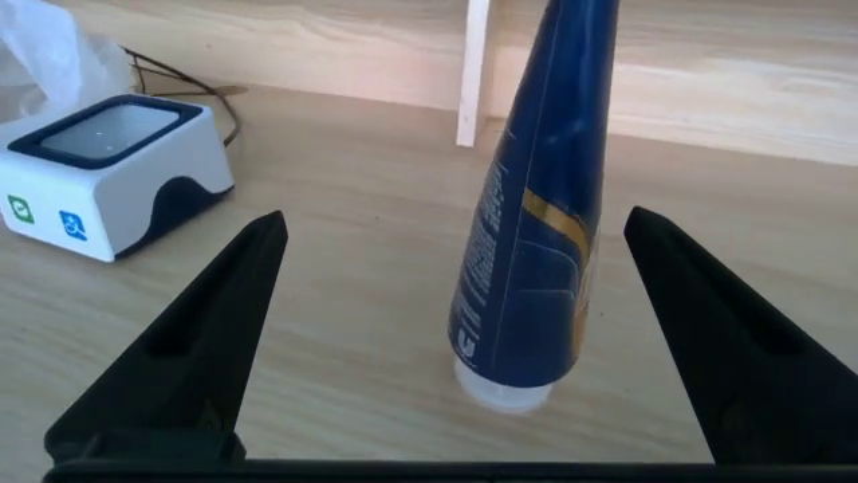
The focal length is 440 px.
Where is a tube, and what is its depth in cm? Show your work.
Pixel: (528, 255)
Edge pixels: (482, 192), (600, 210)
Apparent span = √((600 − 482)² + (210 − 192)²) = 119 px
Actual span ≈ 3.6 cm
Depth = focal length × actual span ÷ apparent span = 440 × 3.6 ÷ 119 = 13.3 cm
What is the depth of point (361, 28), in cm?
52.2
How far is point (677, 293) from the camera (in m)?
0.094
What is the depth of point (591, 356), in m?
0.231
